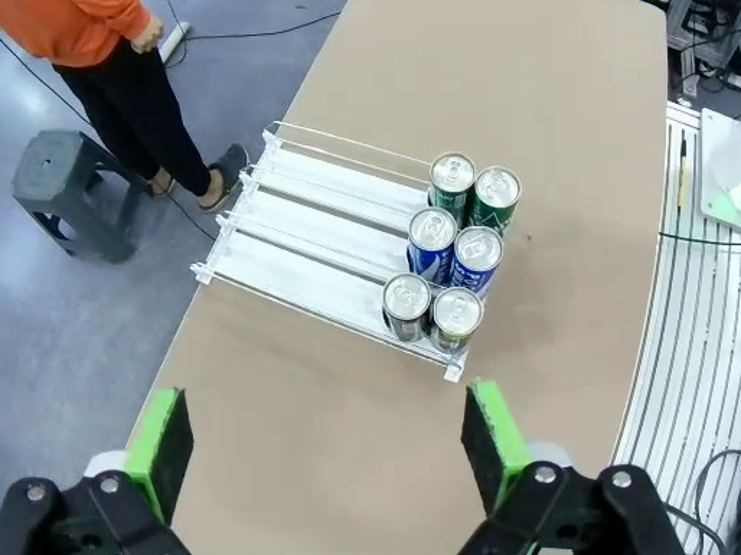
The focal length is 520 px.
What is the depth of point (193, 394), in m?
0.653
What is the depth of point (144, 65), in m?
1.187
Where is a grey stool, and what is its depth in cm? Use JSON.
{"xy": [61, 163], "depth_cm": 148.4}
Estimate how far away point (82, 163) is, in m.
1.515
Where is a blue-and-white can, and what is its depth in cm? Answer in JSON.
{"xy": [433, 228], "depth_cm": 54.2}
